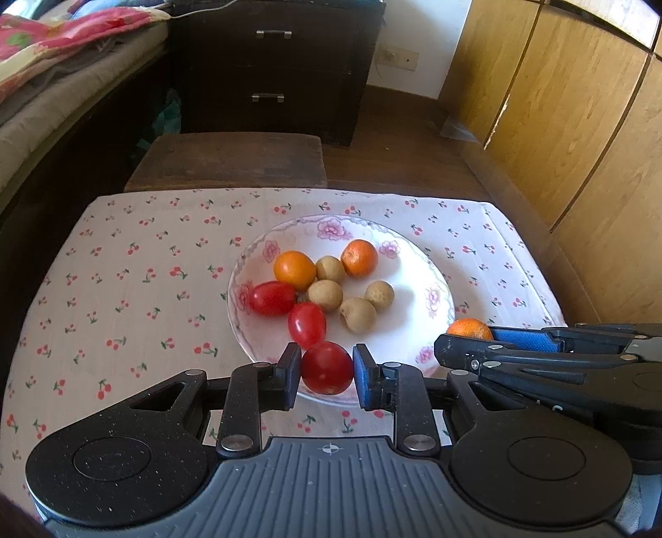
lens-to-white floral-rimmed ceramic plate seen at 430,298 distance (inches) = 10.5
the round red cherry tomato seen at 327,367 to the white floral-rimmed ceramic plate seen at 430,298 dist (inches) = 6.3
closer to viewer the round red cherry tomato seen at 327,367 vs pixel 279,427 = round red cherry tomato seen at 327,367
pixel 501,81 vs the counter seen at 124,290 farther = pixel 501,81
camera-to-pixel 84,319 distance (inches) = 8.4
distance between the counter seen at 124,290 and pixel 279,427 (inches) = 7.3
